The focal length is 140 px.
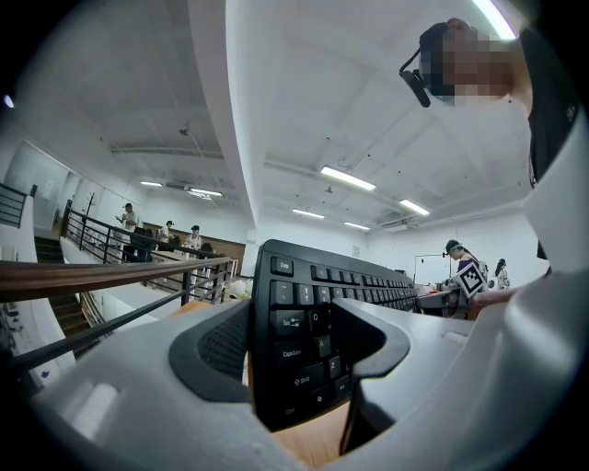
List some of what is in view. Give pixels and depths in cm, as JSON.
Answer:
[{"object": "keyboard", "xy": [304, 322], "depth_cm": 10.3}]

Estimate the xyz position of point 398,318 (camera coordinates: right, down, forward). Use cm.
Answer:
(6.3, 5.1, 6.3)

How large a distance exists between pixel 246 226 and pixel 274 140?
3884 mm

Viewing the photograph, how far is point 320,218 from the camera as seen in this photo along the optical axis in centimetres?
625.3

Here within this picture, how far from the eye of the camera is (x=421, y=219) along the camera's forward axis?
382.6cm

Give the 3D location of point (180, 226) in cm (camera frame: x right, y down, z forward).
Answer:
(-472.6, -28.2, 485.7)

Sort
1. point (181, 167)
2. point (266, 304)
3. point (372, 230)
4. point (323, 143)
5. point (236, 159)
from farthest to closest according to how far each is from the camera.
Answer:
point (372, 230) → point (181, 167) → point (323, 143) → point (236, 159) → point (266, 304)

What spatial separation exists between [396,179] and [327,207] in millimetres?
2803

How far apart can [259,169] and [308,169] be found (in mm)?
1296

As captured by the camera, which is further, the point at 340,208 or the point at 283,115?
the point at 340,208

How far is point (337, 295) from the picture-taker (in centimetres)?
12.2

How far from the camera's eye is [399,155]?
95.35 inches

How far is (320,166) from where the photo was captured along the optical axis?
3.355 m

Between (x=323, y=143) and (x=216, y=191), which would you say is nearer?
(x=323, y=143)

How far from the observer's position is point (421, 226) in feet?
12.683

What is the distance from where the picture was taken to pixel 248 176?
218.1cm

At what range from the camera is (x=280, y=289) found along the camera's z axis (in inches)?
4.16

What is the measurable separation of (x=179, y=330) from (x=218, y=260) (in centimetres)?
181.3
